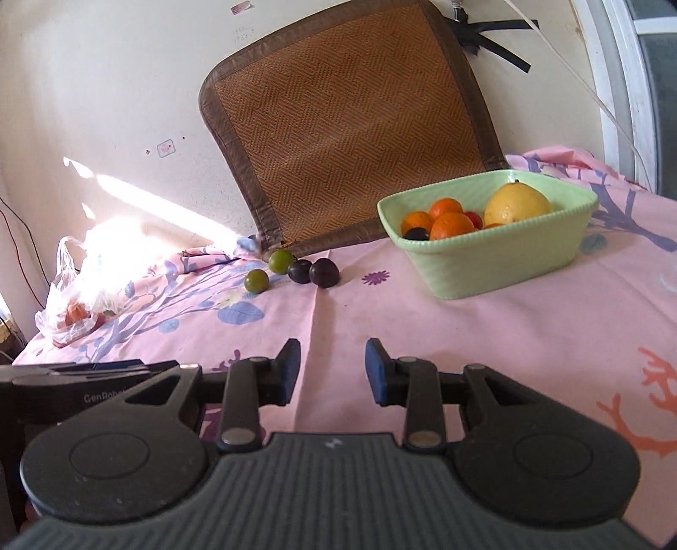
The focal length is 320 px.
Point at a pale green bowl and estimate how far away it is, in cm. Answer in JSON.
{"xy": [485, 260], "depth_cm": 18.9}
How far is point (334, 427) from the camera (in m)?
0.146
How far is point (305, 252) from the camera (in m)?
0.407
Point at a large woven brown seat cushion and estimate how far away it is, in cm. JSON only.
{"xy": [358, 104], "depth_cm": 39.2}
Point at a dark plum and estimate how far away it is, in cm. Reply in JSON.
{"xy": [325, 276], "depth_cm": 28.8}
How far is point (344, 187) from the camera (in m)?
0.450
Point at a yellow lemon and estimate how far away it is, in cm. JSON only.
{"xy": [516, 201], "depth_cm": 21.1}
